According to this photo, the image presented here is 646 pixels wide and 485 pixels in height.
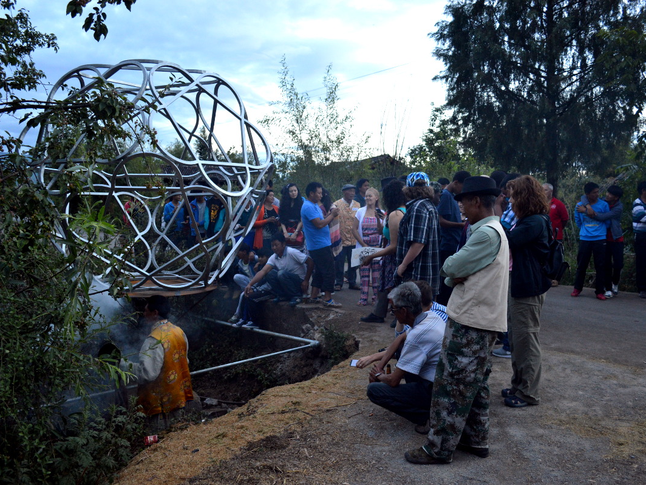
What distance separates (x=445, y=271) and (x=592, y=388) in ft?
6.69

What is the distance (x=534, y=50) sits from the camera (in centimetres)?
1413

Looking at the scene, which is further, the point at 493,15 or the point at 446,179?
the point at 493,15

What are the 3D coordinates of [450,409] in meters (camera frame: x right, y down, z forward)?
(0.72, 0.95, 3.01)

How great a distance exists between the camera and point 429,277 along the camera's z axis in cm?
495

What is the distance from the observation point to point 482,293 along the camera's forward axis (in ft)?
9.77

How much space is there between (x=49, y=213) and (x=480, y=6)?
50.7ft

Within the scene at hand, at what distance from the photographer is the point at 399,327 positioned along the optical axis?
4.28 m

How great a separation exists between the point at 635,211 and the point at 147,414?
735 centimetres

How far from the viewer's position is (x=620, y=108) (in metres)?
13.8

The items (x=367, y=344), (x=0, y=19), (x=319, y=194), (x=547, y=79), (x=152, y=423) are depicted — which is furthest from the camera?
(x=547, y=79)

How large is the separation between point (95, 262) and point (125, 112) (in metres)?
0.81

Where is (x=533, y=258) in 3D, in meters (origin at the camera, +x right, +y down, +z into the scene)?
(1.50, 0.11, 3.78)

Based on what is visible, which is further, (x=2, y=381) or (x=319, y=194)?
(x=319, y=194)

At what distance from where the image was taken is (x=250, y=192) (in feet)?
21.3

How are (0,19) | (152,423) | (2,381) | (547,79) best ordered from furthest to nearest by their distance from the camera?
(547,79)
(152,423)
(0,19)
(2,381)

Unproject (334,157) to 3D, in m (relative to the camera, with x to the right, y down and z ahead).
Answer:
(0.29, -2.10, 13.15)

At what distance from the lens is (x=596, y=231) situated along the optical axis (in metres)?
7.90

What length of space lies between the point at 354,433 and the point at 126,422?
5.34ft

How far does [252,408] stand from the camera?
4260 millimetres

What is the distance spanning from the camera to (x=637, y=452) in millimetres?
3122

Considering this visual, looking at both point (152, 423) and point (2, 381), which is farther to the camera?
point (152, 423)

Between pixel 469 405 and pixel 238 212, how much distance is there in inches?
168
